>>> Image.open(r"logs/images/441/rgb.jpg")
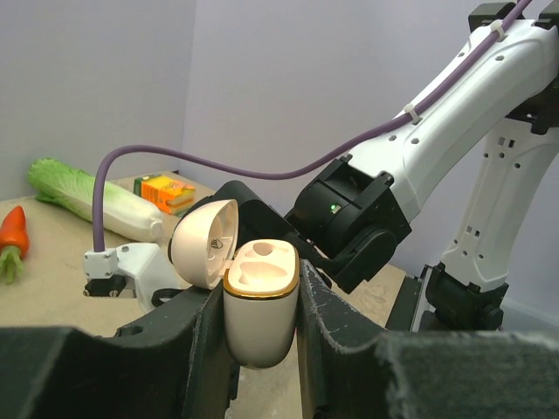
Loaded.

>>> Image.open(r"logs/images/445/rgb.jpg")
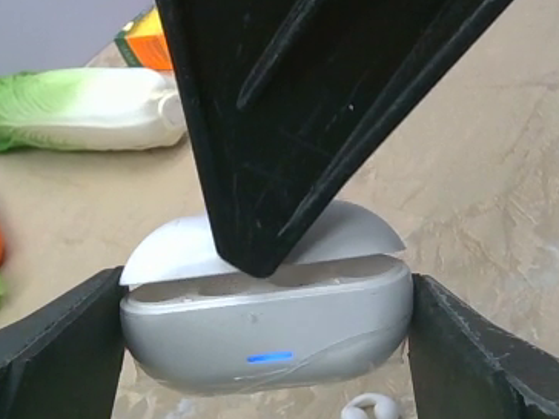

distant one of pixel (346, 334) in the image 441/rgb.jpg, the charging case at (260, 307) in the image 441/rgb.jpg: The charging case at (260, 307) in the image 441/rgb.jpg
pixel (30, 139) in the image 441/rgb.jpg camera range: 637 millimetres
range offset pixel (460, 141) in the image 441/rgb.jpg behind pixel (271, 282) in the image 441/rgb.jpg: 165 millimetres
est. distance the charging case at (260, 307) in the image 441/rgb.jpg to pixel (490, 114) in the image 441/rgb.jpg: 267 millimetres
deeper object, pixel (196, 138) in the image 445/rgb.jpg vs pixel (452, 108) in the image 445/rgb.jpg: Pixel (452, 108) in the image 445/rgb.jpg
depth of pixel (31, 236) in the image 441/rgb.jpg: 546 millimetres
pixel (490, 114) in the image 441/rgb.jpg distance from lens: 271 millimetres
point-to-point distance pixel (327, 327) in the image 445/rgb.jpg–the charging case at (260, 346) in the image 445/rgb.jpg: 15 millimetres
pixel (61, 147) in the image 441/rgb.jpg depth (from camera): 693 millimetres
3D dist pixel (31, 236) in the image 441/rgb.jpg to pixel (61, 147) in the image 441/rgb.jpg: 232 millimetres
